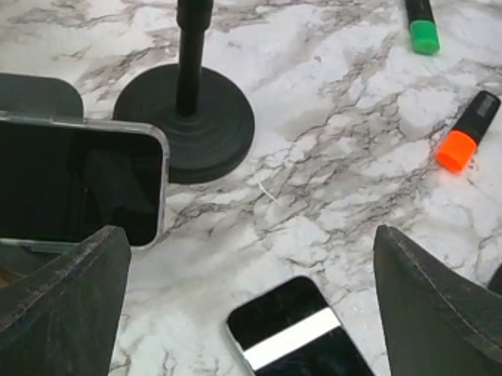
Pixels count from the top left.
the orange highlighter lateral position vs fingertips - right 0.17 meters
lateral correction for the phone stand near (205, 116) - left
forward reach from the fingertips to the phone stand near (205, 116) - 0.24 meters
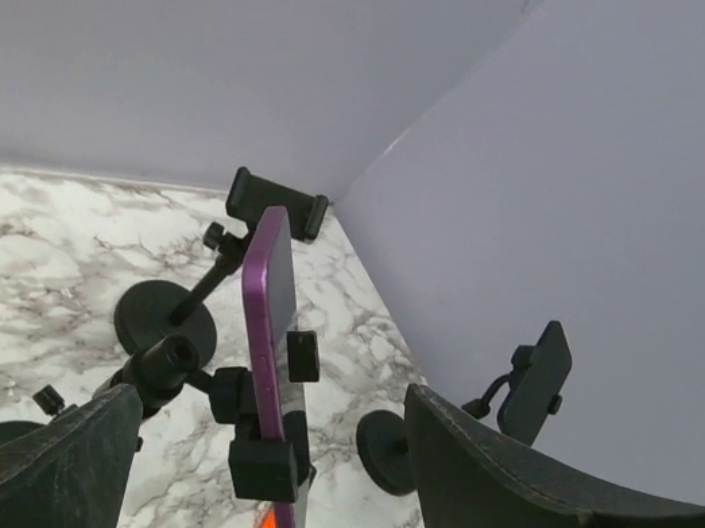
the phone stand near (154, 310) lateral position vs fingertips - left 0.14 meters
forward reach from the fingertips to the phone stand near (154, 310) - 0.28 meters
